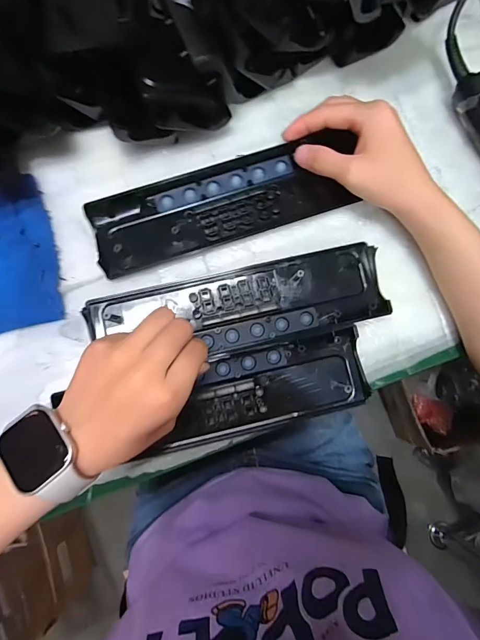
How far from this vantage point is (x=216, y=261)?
1.087 ft

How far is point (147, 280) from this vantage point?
12.76 inches

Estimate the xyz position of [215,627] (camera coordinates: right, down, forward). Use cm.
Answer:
(-1.5, 19.8, 23.8)

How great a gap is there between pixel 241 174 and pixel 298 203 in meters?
0.06

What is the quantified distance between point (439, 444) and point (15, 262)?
0.97 metres

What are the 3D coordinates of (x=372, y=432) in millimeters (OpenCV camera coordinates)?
(395, 333, 1094)

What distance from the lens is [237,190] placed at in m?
0.33

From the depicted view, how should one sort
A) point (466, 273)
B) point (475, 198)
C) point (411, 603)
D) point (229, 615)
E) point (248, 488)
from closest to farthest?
point (411, 603) < point (229, 615) < point (466, 273) < point (475, 198) < point (248, 488)

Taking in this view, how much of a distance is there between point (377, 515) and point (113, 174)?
44.7 centimetres

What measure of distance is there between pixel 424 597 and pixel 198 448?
0.18 m

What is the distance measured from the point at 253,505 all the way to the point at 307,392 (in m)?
0.18

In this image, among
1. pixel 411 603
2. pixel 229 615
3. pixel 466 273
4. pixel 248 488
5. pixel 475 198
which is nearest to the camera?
pixel 411 603

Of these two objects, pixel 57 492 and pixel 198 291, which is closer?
pixel 57 492

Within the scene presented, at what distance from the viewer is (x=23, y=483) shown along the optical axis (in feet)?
0.73

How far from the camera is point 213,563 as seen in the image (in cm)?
30.3

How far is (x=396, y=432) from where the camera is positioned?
1.06 m

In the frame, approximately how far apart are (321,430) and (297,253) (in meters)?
0.25

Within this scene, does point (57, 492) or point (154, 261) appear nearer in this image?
point (57, 492)

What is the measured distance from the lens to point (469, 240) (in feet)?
0.96

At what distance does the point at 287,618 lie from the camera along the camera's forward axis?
23.1 cm

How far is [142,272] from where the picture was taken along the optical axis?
325 mm

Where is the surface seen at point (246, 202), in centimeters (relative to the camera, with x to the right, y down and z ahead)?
(0.6, -10.5, 33.2)
